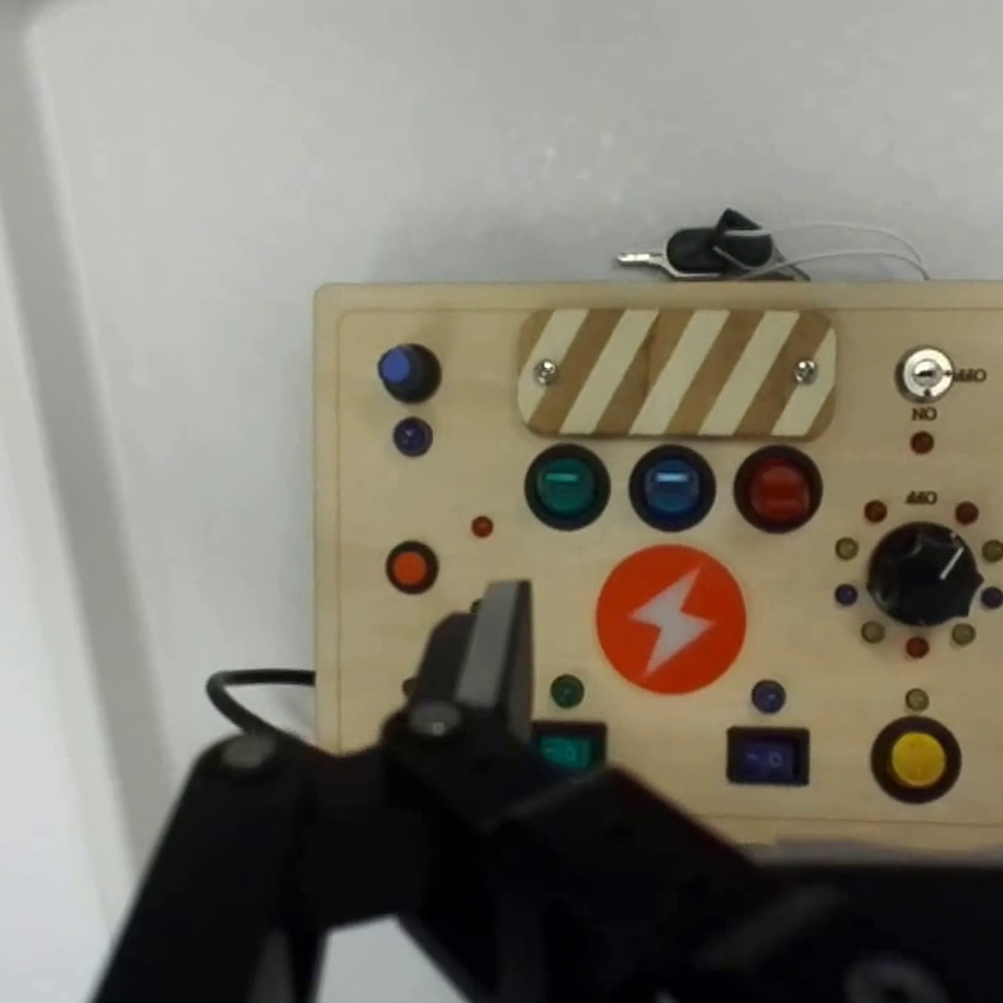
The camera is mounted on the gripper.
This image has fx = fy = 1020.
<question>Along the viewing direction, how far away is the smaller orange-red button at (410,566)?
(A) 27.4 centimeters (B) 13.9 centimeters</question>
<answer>(A) 27.4 centimeters</answer>
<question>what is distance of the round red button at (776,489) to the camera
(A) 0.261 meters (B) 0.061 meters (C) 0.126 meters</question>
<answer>(A) 0.261 meters</answer>
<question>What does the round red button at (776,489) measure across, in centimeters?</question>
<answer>2.2 centimeters</answer>
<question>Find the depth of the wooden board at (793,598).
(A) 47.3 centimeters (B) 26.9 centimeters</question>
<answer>(B) 26.9 centimeters</answer>
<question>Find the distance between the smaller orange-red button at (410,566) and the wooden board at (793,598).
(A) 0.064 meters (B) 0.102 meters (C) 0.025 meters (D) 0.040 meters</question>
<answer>(B) 0.102 meters</answer>
